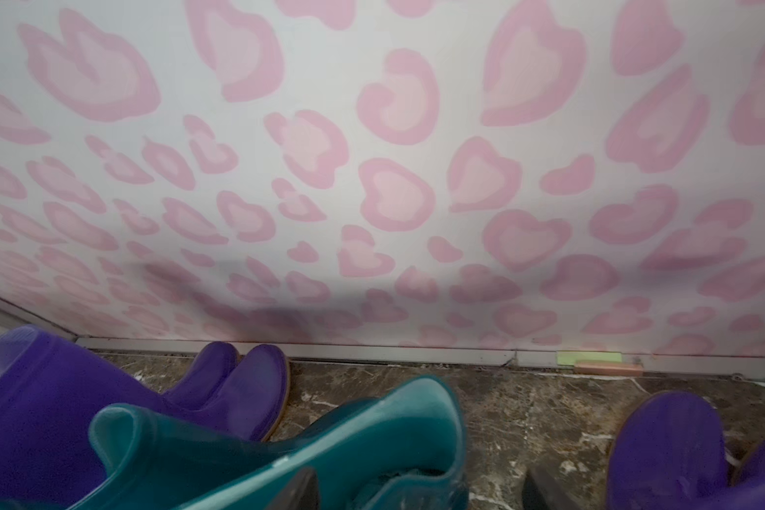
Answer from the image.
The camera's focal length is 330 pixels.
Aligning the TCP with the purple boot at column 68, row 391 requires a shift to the left.
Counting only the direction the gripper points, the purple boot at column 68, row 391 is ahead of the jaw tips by 14.1 cm.
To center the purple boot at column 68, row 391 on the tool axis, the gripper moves 28.4 cm left and 9.6 cm down.
